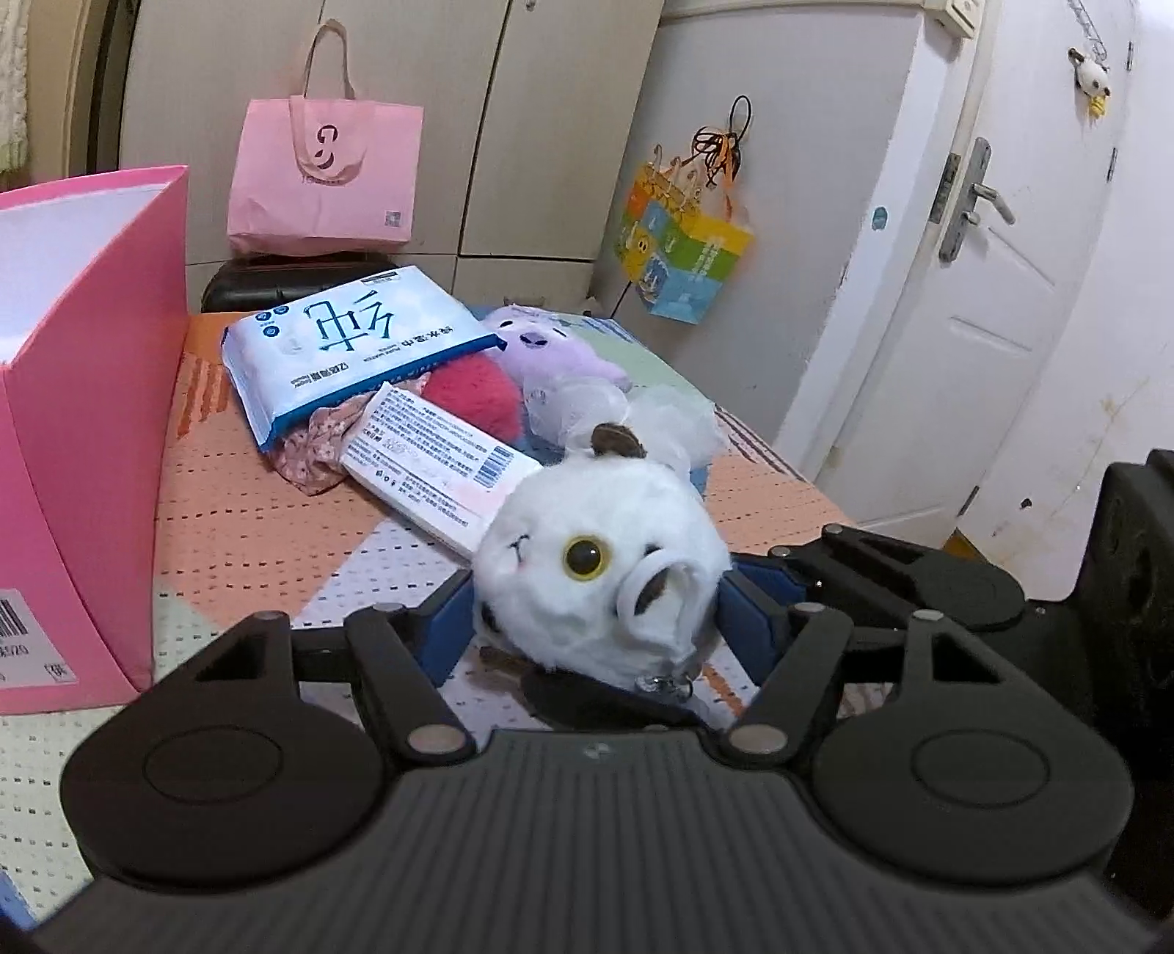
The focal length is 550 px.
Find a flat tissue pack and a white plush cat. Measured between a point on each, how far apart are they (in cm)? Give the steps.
Flat tissue pack: pixel (434, 470), depth ≈ 19.6 cm
White plush cat: pixel (599, 573), depth ≈ 13.1 cm
Offset across the image ≈ 6.4 cm
Depth offset = 19.6 − 13.1 = 6.5 cm
Total distance = √(offset across the image² + depth offset²) = √(6.4² + 6.5²) = 9.1 cm
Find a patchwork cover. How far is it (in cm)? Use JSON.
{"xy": [242, 514], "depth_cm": 18.3}
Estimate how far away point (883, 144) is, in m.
0.59
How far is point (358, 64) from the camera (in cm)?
71.0
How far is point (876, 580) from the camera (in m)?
0.17
